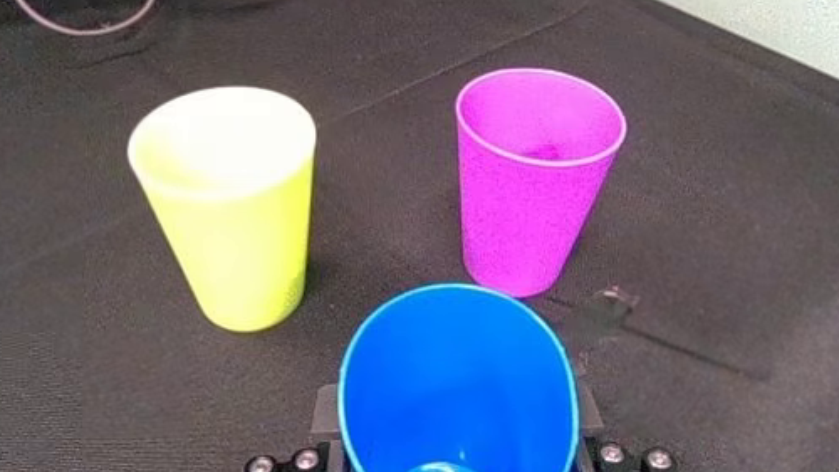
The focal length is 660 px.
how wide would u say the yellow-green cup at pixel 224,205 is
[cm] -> roughly 5.6 cm
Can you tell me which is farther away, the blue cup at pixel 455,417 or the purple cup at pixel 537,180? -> the purple cup
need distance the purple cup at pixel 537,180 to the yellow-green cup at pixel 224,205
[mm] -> roughly 107 mm
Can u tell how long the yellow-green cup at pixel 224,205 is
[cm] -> roughly 9.4 cm
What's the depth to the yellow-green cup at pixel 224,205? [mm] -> roughly 208 mm
